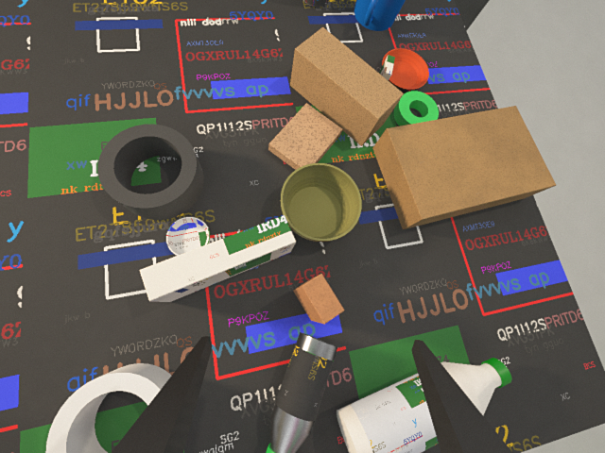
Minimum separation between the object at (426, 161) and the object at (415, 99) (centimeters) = 0.9
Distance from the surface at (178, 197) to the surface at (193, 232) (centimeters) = 5.5
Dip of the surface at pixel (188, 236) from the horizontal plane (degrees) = 0
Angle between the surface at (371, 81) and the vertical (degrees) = 90
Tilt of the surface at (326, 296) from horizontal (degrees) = 0
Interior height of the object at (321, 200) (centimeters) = 4.3
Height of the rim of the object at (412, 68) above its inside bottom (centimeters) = 1.3
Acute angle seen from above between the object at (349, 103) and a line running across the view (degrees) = 42
